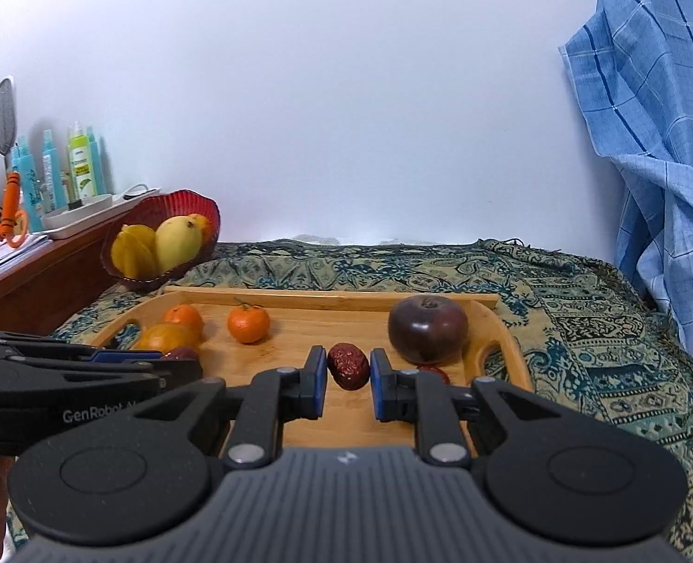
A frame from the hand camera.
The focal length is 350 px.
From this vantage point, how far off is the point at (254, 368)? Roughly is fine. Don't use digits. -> two hundred eighty-four millimetres
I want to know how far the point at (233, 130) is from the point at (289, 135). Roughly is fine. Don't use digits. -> one hundred twenty-seven millimetres
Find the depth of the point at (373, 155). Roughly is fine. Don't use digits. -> six hundred twelve millimetres
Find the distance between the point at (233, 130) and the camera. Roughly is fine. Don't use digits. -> six hundred thirty-seven millimetres
